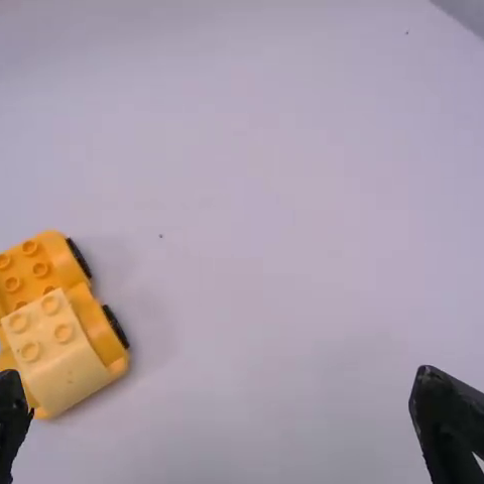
hand lined up w/ the paler yellow block at (54, 353) to within 0.04 metres?
a. No
b. Yes
Answer:
a
How far is the paler yellow block at (54, 353) in front of your fingers, counting only the gripper's forward direction?
a. 0.220 metres
b. 0.070 metres
c. 0.124 metres
d. 0.390 metres
Answer:
b
